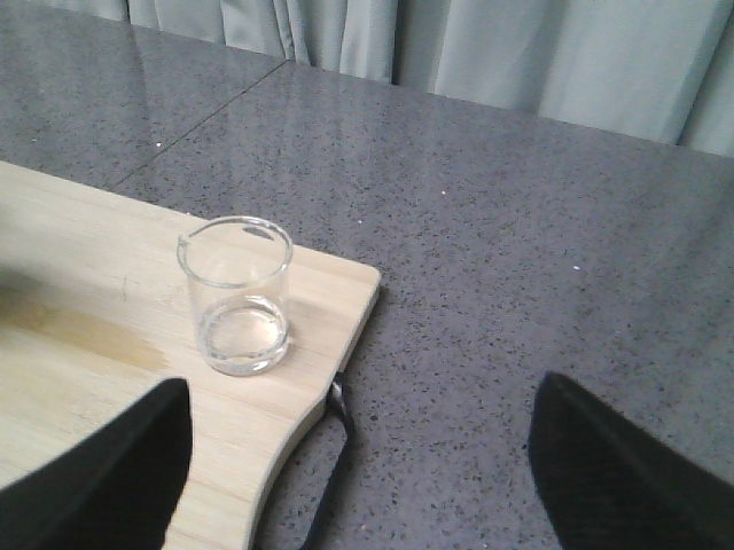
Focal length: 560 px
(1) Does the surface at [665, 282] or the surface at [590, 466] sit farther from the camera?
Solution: surface at [665, 282]
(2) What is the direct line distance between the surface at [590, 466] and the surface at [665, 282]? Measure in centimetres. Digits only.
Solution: 33.5
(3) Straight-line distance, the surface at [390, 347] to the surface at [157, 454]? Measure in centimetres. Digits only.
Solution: 22.4
